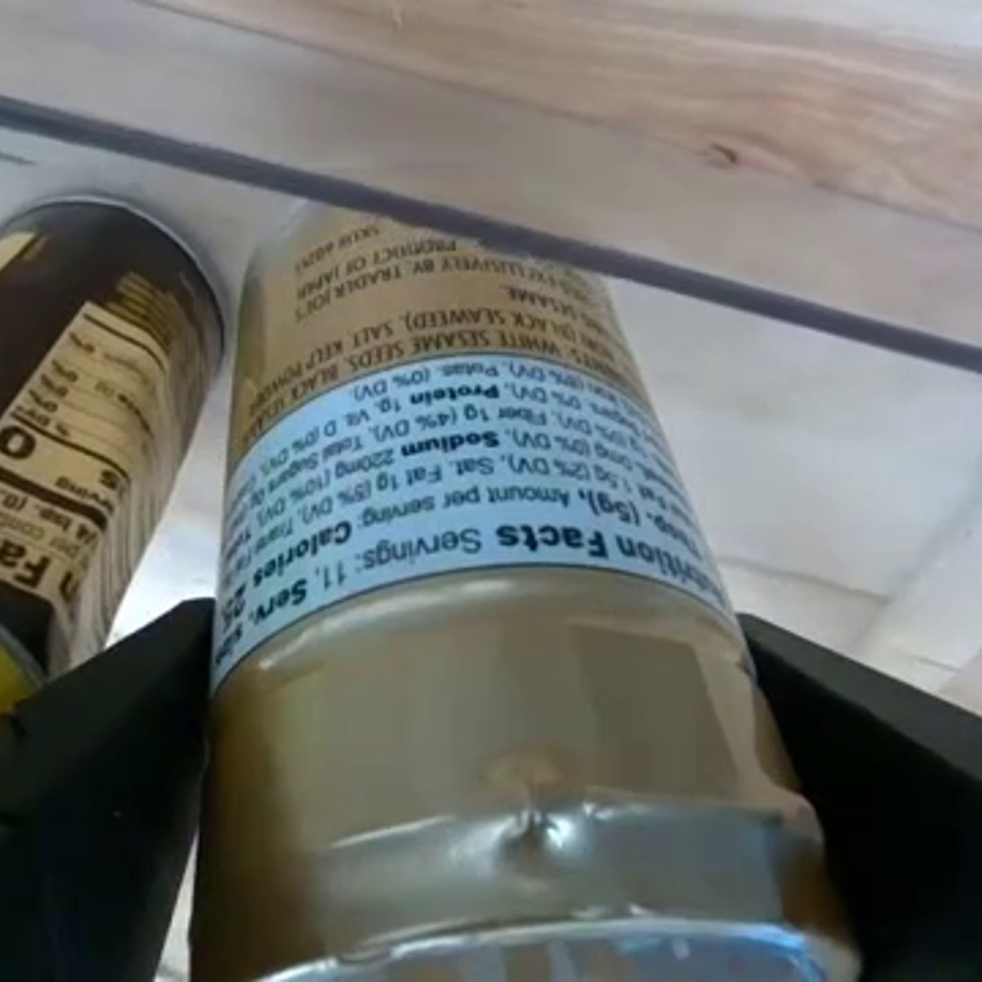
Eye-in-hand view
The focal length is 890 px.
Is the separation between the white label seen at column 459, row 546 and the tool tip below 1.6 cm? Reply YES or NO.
NO

